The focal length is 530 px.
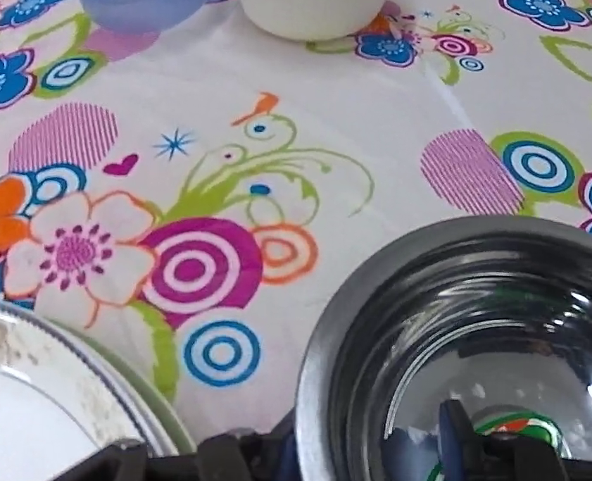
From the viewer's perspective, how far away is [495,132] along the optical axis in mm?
267

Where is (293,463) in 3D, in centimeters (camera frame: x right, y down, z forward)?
(-0.2, 5.1, 11.4)

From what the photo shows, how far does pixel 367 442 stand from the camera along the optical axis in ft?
0.463

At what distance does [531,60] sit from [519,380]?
9.69 inches

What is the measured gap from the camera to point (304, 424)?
0.120 meters

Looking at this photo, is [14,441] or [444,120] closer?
[14,441]

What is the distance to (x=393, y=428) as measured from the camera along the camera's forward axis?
5.92 inches

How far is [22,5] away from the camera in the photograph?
0.360 meters

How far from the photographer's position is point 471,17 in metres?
0.351

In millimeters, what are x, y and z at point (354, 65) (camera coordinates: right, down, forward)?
(31, -104, 299)

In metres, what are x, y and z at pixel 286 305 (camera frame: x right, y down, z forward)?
(-0.004, 0.025, 0.199)

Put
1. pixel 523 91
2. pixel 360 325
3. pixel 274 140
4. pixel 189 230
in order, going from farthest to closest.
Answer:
pixel 523 91 → pixel 274 140 → pixel 189 230 → pixel 360 325

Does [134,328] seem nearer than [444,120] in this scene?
Yes

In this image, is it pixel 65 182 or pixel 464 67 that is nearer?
pixel 65 182

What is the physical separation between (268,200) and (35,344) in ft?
0.393

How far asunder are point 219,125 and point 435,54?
147 millimetres

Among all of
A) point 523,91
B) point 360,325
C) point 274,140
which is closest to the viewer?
point 360,325

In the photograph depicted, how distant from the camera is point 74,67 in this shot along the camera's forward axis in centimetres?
29.5

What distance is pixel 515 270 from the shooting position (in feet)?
0.523

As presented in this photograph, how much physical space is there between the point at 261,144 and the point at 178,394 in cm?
12.8

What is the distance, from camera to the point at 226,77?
289 mm

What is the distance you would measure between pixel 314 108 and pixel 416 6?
151 mm

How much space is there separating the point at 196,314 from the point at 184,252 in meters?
0.030
